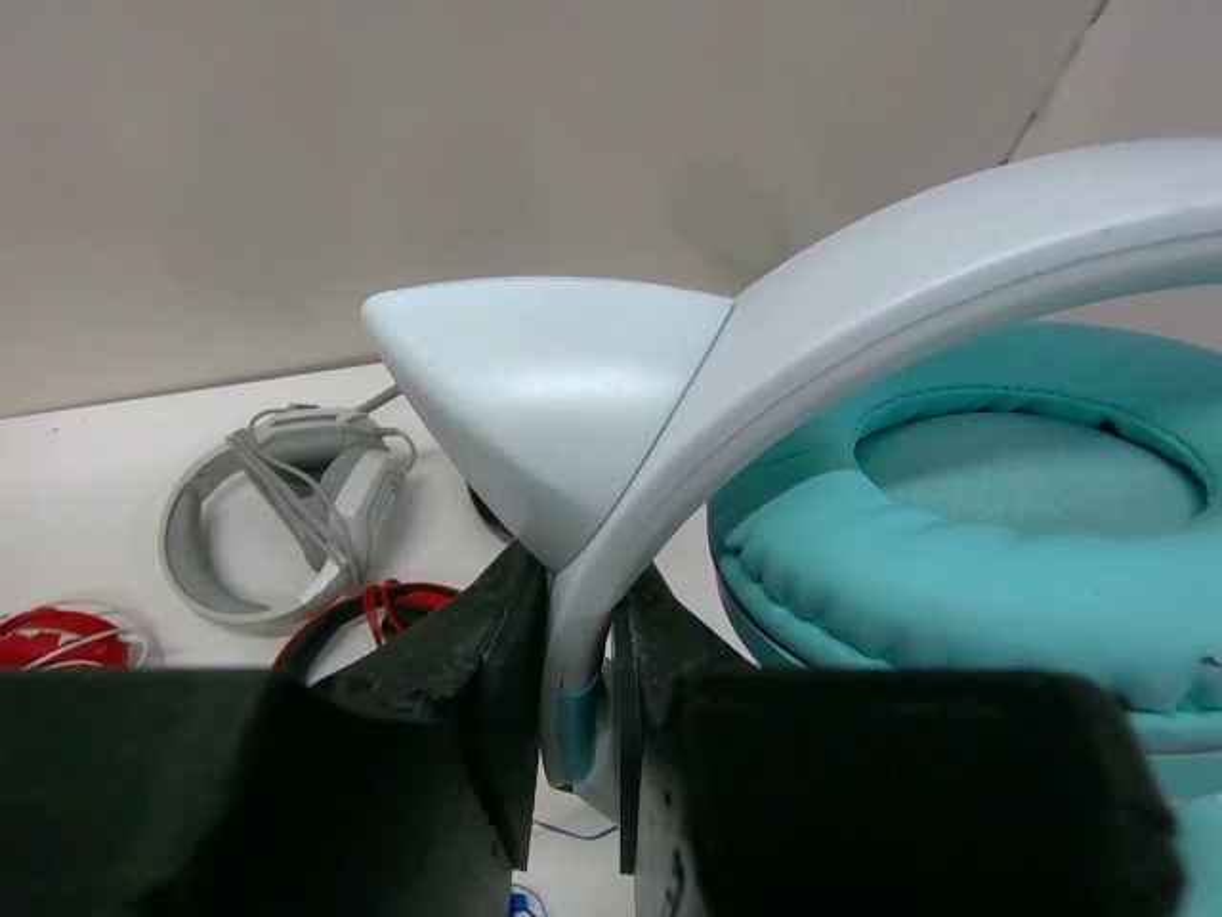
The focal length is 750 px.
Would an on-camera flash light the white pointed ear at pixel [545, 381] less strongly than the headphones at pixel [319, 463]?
no
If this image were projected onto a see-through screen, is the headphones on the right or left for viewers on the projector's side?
left
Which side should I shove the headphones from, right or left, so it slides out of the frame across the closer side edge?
right
